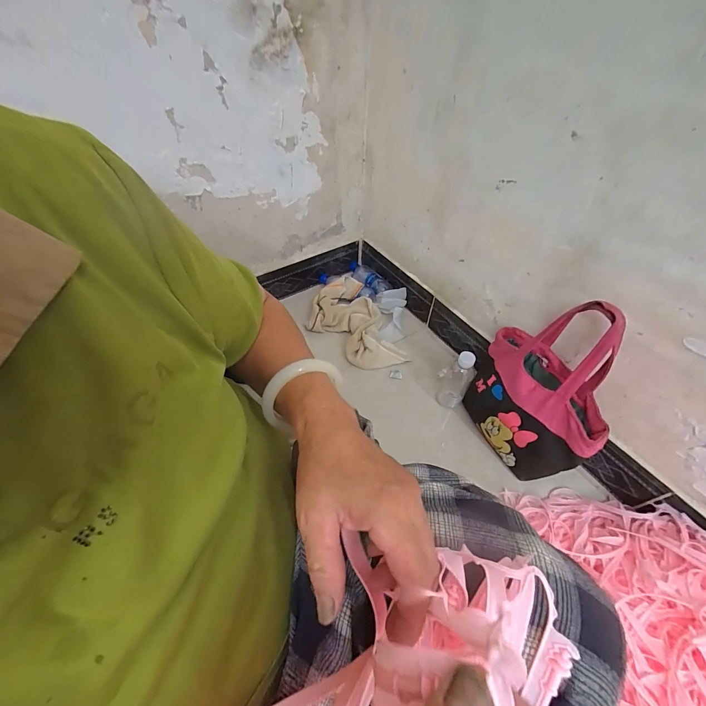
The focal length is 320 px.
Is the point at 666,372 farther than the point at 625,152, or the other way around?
the point at 666,372

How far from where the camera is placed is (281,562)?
245 millimetres

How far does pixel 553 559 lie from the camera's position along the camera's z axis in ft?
0.739

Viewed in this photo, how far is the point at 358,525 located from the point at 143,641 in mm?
121

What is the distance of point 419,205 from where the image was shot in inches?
31.15

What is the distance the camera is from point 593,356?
1.589 feet

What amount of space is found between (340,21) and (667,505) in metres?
1.093

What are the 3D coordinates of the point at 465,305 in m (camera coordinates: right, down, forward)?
(0.278, -0.117, 0.793)

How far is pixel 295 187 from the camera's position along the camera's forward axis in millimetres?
801

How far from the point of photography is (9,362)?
0.443 feet

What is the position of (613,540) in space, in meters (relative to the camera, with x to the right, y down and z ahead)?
(0.438, 0.316, 0.542)

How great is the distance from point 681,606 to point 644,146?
0.628 m

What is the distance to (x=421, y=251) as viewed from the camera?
0.843 metres

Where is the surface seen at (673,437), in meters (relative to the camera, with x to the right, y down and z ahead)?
(0.519, 0.138, 0.522)

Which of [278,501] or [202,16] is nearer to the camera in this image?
[278,501]

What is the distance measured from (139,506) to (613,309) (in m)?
0.564

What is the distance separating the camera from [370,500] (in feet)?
0.617

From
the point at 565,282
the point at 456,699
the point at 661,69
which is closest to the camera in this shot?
the point at 456,699

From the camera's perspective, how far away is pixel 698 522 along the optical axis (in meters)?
0.532

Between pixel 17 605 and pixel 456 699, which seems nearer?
pixel 456 699

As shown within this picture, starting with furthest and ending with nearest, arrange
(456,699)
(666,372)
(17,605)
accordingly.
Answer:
(666,372)
(17,605)
(456,699)

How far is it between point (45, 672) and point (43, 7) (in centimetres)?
75.6

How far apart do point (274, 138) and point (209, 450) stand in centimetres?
73.1
